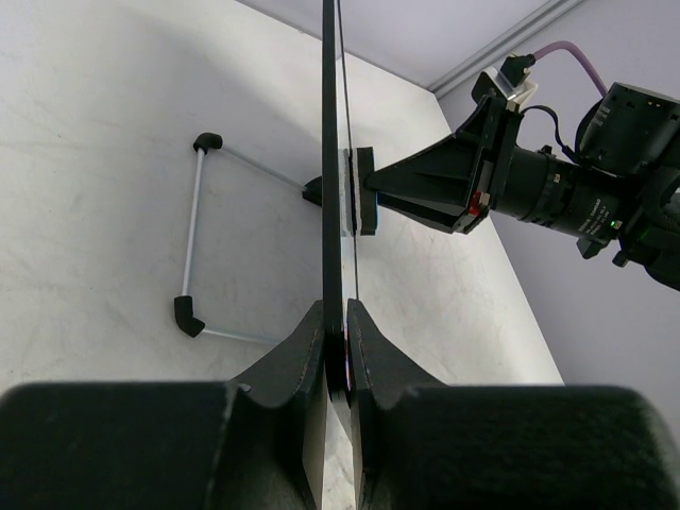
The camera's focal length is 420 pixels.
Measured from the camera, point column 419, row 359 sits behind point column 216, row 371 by 170 mm.
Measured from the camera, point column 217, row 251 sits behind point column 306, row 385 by 213 mm.
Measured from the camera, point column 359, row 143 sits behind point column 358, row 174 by 176 mm.
